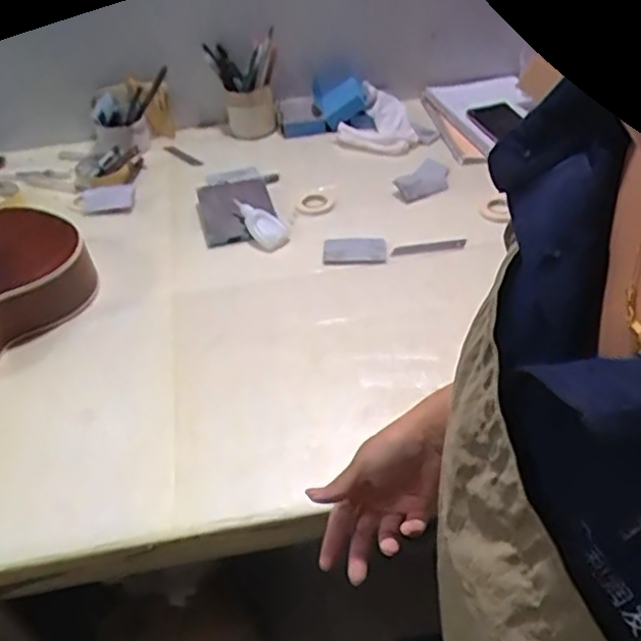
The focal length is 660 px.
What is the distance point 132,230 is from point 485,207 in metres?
0.467

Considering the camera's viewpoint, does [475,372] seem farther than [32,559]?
No

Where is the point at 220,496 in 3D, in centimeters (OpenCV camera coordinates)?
(-9.0, 15.9, 59.9)

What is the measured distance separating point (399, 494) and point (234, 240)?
1.422 feet

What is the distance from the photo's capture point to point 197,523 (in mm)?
585

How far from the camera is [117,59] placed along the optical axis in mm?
1112

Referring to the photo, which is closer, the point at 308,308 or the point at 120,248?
the point at 308,308

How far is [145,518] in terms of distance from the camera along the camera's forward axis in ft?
1.950

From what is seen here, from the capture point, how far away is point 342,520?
0.549 m

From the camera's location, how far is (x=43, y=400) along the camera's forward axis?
69.6cm

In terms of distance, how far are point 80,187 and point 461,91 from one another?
61.8cm

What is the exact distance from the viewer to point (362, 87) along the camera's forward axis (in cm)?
104.2

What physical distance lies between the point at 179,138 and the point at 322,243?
1.083 feet

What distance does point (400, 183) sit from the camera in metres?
0.911

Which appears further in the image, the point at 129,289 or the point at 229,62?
the point at 229,62

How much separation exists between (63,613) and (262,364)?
476mm

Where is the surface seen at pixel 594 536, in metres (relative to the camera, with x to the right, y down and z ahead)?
(0.082, 0.064, 0.197)

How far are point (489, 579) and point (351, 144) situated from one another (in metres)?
0.877

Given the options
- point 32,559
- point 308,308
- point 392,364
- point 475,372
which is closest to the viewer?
point 475,372

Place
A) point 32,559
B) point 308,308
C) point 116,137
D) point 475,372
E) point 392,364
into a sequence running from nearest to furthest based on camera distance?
1. point 475,372
2. point 32,559
3. point 392,364
4. point 308,308
5. point 116,137

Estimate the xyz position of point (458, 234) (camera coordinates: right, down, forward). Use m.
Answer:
(0.176, -0.109, 0.841)

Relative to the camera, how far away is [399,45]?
111.8 centimetres

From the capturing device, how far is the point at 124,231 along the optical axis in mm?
869
